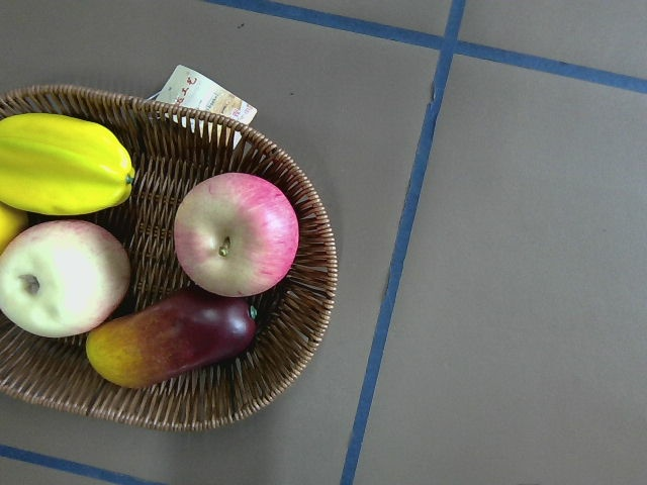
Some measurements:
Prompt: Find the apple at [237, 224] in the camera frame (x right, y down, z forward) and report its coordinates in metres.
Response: (-0.053, -0.010, 0.283)

